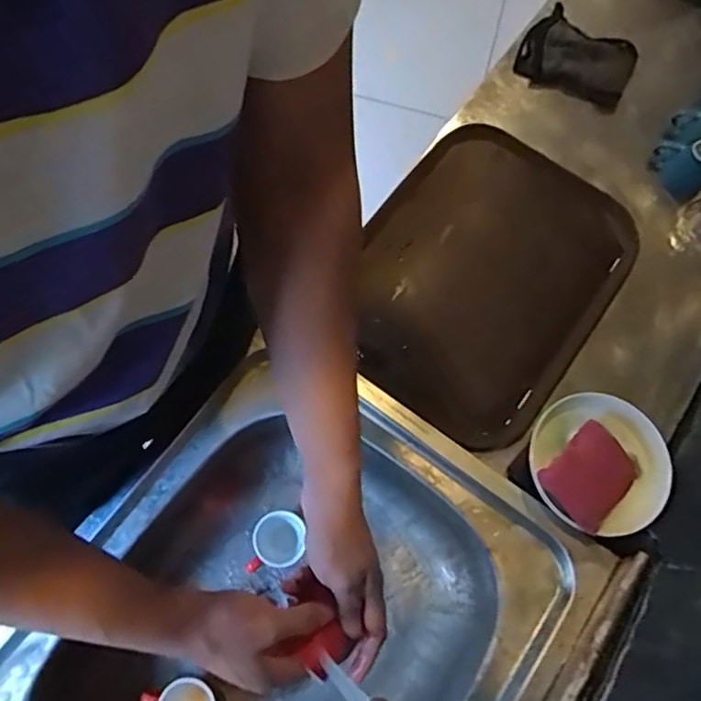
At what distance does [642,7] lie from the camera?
92.8 cm

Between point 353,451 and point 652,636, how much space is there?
30.5 cm

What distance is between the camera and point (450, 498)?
64.8 cm

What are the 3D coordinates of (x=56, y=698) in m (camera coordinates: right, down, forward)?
(-0.316, 0.374, 0.619)

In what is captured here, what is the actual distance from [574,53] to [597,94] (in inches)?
2.88

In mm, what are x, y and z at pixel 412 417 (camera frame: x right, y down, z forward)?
(71, 77, 658)

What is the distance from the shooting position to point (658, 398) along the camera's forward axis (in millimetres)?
697

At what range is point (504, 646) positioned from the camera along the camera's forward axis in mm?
597

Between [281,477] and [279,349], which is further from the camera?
[281,477]

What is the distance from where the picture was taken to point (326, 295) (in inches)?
15.88

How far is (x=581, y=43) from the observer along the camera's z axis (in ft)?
2.79

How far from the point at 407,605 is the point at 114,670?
0.36 m

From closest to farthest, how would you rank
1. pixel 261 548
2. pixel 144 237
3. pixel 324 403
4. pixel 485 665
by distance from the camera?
pixel 144 237
pixel 324 403
pixel 485 665
pixel 261 548

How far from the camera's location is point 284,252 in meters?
0.39

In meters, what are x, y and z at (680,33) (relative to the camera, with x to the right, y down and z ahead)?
(0.517, -0.497, 0.904)

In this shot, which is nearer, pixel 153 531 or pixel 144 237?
pixel 144 237

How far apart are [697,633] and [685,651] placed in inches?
0.69

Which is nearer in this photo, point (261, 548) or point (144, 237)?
point (144, 237)

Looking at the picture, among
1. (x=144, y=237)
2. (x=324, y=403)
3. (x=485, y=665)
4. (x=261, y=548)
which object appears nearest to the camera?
(x=144, y=237)

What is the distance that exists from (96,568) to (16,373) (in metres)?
0.17

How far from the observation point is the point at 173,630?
0.40 metres

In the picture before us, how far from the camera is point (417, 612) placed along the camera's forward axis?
706 mm

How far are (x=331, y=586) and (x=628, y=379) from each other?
46.2cm
